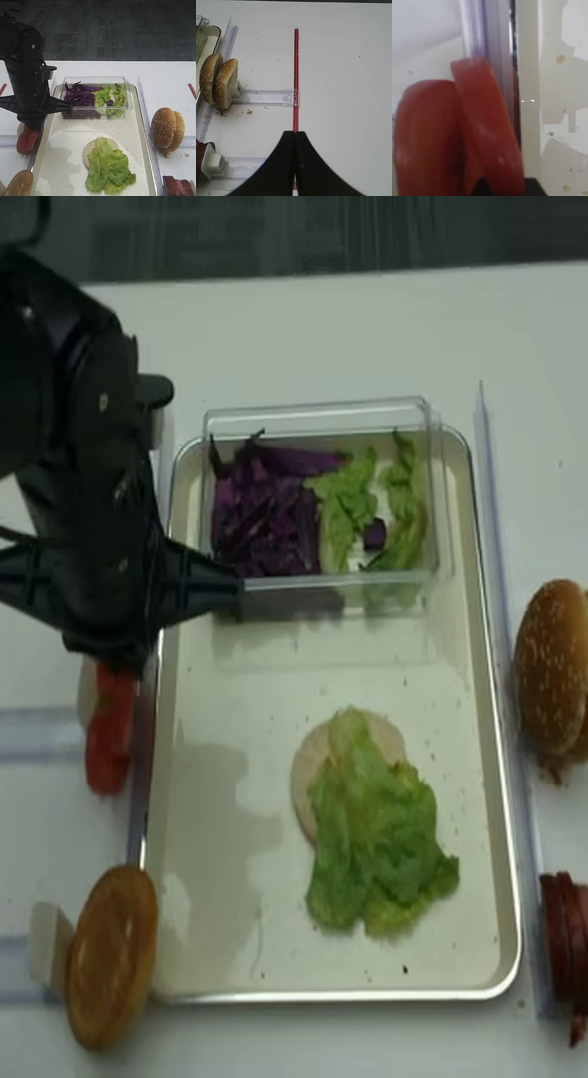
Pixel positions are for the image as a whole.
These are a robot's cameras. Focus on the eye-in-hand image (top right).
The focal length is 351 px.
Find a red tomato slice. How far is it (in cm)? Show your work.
Position in the image: (492, 131)
Edge pixels: (474, 137), (512, 125)
Span in the image = sqrt((512 - 474)**2 + (137 - 125)**2) = 40 px
Physical span ~ 1.2 cm
Distance = focal length * physical span / span in the image = 351 * 1.2 / 40 = 10.5 cm
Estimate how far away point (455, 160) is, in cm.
11.8
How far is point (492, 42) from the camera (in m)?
0.152
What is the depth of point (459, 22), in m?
0.151
